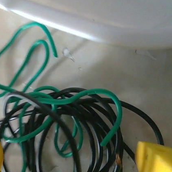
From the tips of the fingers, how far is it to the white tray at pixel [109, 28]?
8.4cm, roughly.
